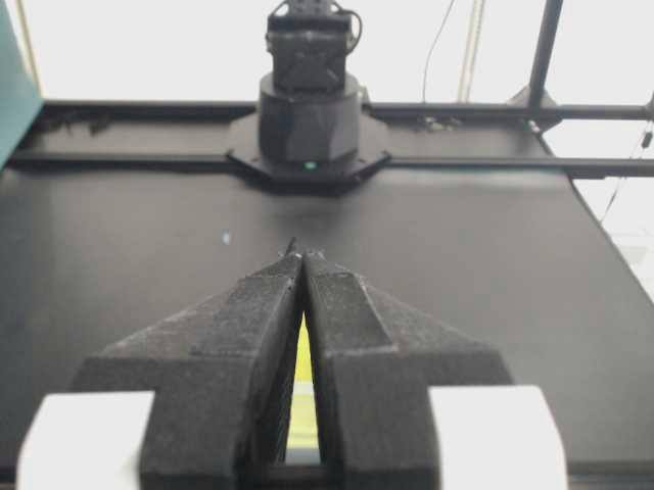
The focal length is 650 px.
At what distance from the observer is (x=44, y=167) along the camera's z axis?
741 millimetres

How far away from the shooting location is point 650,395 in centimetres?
43.9

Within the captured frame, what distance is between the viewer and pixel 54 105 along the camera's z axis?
0.86m

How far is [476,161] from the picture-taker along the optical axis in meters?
0.75

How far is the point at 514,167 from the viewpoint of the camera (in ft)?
2.46

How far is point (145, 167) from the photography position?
73.8 centimetres

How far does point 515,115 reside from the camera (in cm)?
87.7

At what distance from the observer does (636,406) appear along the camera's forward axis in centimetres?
43.0

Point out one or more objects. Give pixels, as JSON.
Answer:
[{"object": "towel", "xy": [304, 388]}]
